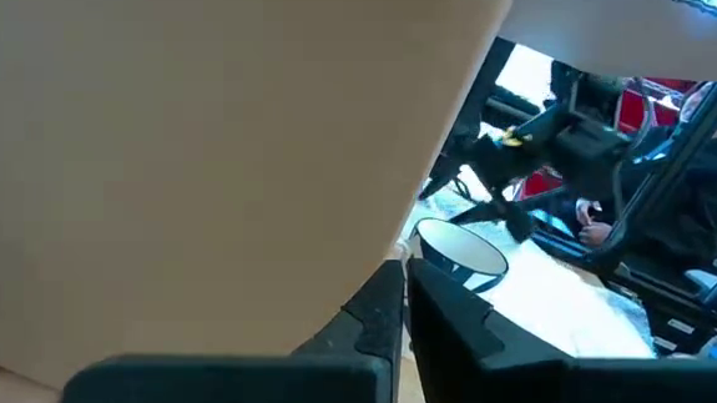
Q: I want to know how far the spot at (309,278) is from the camera. A rough figure will do.
A: ~16 centimeters
Q: I want to know how far the spot at (301,235) is from the camera. A rough figure will do.
A: ~16 centimeters
Q: I want to know how far the spot at (137,76) is from the camera. A rough figure will do.
A: ~14 centimeters
Q: I want to know how far the spot at (383,348) is from the camera. A rough figure will do.
A: ~6 centimeters
Q: I want to know how far the spot at (692,373) is from the camera. A rough figure will do.
A: ~3 centimeters
